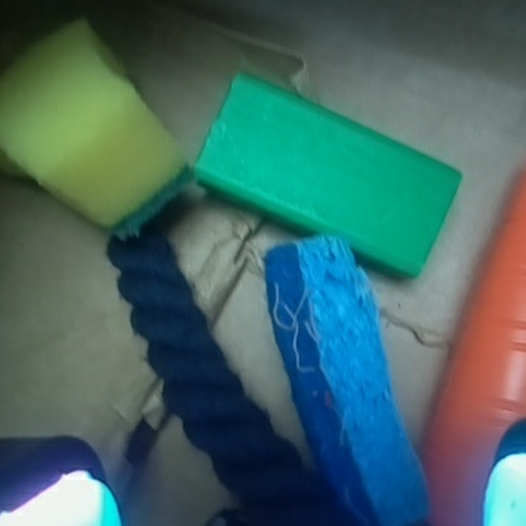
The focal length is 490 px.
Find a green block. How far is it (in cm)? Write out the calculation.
Pixel: (282, 155)
Edges: (213, 124), (440, 226)
Size in the image = √((440 - 213)² + (226 - 124)²) = 249 px
Actual size ≈ 6.3 cm
Depth = focal length × actual size / size in the image = 490 × 6.3 / 249 = 12.4 cm
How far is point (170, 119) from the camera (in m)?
0.139
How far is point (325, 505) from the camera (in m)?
0.108
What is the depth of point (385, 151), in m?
0.123
